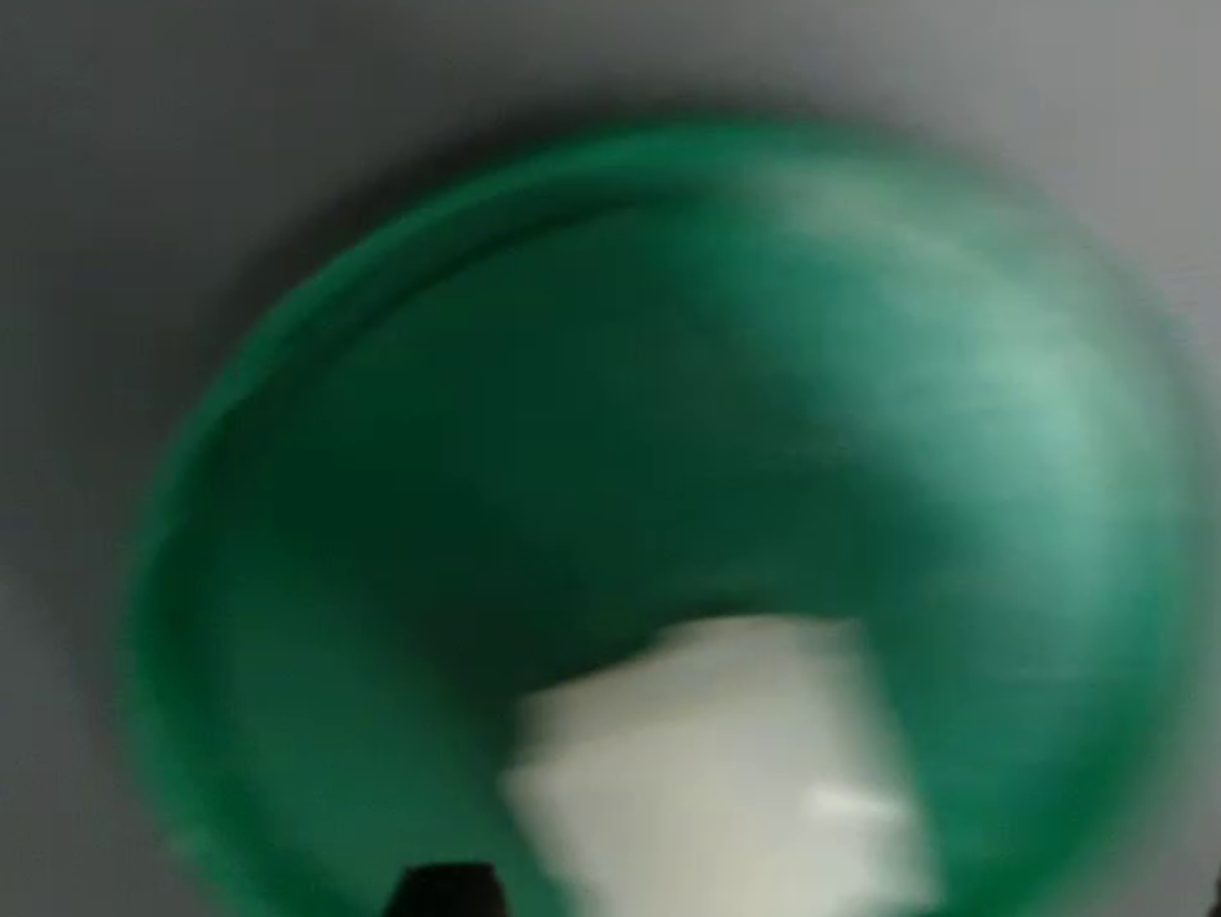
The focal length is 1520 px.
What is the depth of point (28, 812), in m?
0.13
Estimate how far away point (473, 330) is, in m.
0.12
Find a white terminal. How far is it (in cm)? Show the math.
Position in the image: (722, 785)
Opposite edges: (549, 865), (890, 743)
Span in pixels = sqrt((890 - 549)^2 + (865 - 743)^2) = 362 px
True span: about 3.3 cm
Depth = focal length * true span / span in pixels = 1520 * 3.3 / 362 = 13.9 cm
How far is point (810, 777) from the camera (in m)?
0.14
